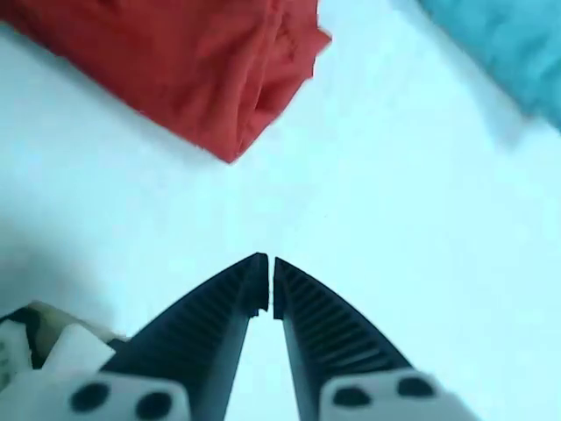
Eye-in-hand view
[request] How far back from the lens is the spot at column 466, row 30?
[reply] 220 millimeters
[request] Quick sanity check: the spot at column 321, row 74 more than 90 millimeters out from the camera?
[reply] yes
[request] The spot at column 392, row 316 vs the spot at column 109, row 275: is the first one nearer the camera?
[reply] no
[request] I'm trying to tell which is farther from the camera, the spot at column 191, row 17 or the spot at column 258, row 167.
[reply] the spot at column 258, row 167
[request] What distance separates the spot at column 193, row 70 from the camera?
[reply] 184 millimeters
